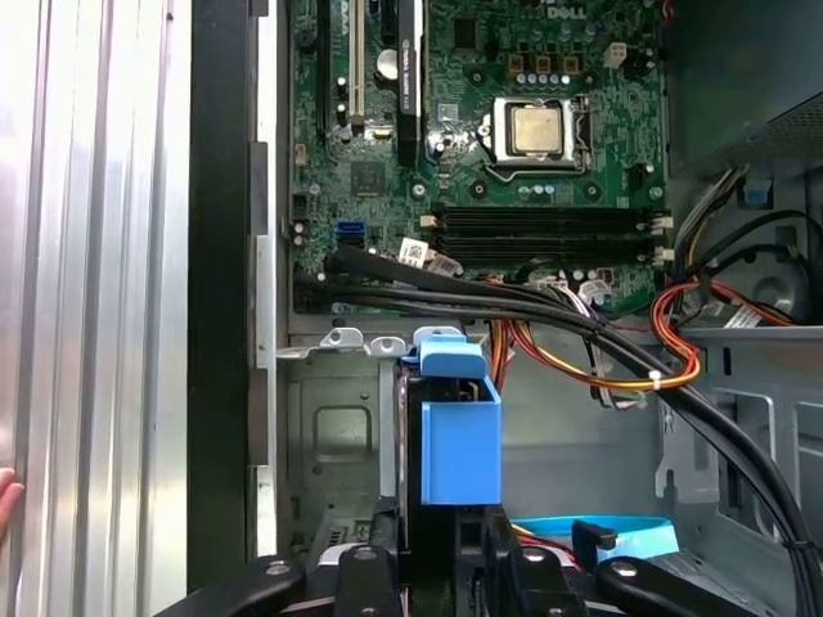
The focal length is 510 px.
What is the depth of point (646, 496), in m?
0.339
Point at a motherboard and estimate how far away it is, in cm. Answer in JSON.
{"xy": [479, 140], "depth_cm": 32.8}
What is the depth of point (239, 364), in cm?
16.1
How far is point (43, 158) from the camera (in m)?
0.331
